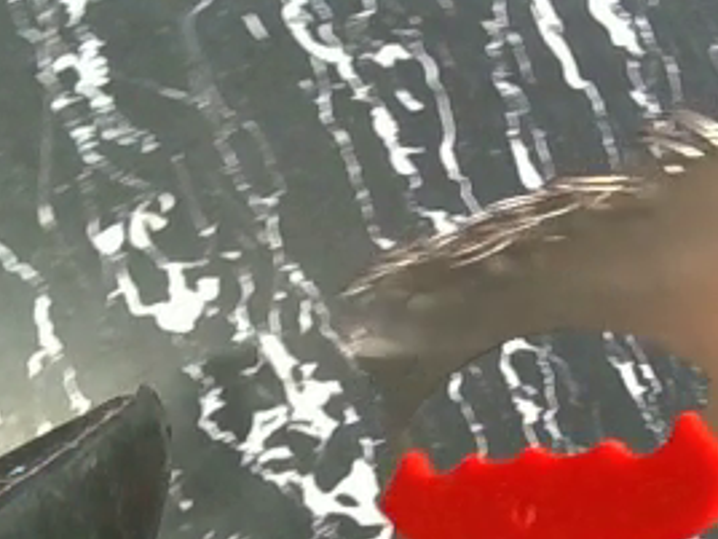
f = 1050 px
Work out how far the spot at (601, 419) is from the spot at (609, 229). Give it in mm. Write numbers in words.
=> two hundred thirty-six millimetres
Does the spot at (336, 258) lie beyond 160 millimetres of the camera? Return a boolean.
=> true
depth from camera for the spot at (601, 419)
Give it in mm. Write numbers in words.
=> four hundred twenty-four millimetres
Give me the range from the camera to the spot at (665, 425). Give it in mm. Write numbers in words.
=> four hundred forty-seven millimetres
How far into the scene is the spot at (127, 473), counting from the camera, in mm? Write numbers in words.
=> one hundred thirty-seven millimetres
Compute the depth of the spot at (119, 76) in camera coordinates. Give it in mm. Write numbers in words.
=> three hundred fifty-four millimetres
Work out how far the spot at (336, 258) is from the spot at (127, 473). Give it in mm. Write numbers in words.
=> two hundred forty-two millimetres
